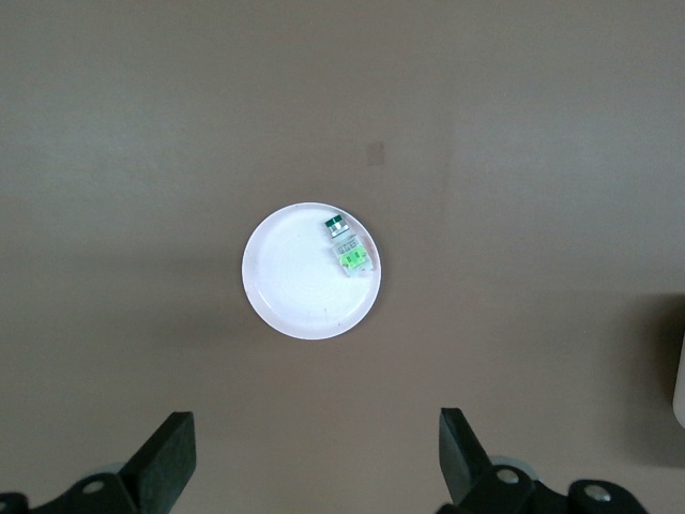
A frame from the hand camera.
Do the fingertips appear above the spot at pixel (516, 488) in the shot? Yes
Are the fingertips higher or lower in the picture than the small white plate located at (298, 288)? Lower
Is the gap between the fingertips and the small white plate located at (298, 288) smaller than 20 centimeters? No
